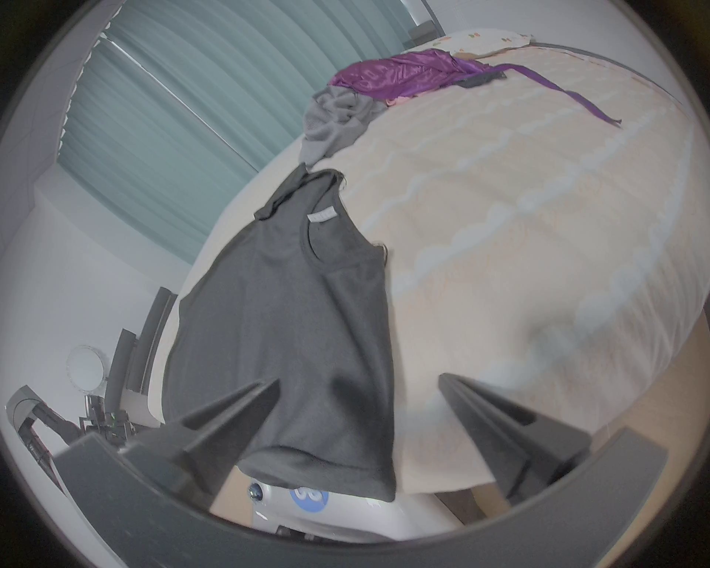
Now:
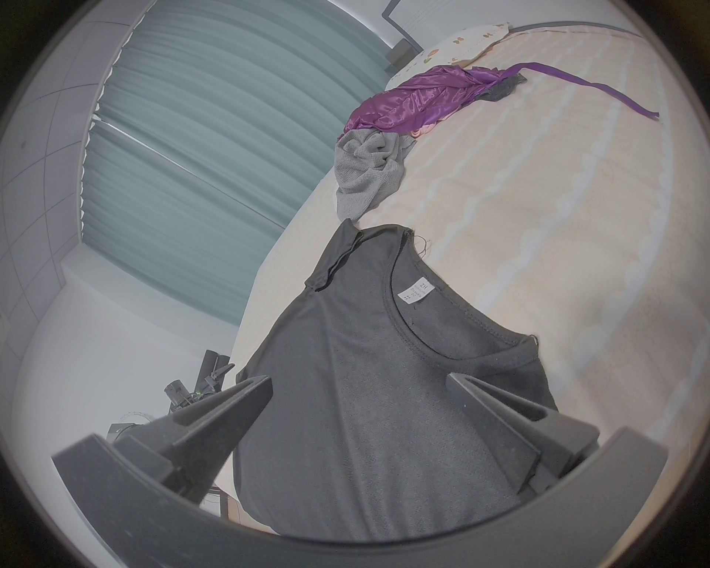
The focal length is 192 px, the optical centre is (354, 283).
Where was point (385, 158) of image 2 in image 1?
[350, 115]
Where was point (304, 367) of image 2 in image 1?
[233, 281]
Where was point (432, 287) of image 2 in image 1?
[335, 214]
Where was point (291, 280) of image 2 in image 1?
[246, 216]
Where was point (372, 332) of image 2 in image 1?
[285, 248]
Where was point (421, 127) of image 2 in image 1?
[397, 98]
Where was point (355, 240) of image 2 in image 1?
[301, 180]
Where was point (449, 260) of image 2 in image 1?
[356, 196]
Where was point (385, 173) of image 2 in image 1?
[343, 127]
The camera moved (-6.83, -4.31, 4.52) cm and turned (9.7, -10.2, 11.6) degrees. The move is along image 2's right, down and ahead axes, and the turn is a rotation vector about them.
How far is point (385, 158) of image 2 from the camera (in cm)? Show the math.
Same point in image 1: (350, 115)
Lens distortion: too large to triangulate
Estimated depth: about 31.9 cm
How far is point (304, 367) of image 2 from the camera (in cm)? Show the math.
Same point in image 1: (233, 281)
Lens distortion: too large to triangulate
Estimated depth: about 27.8 cm
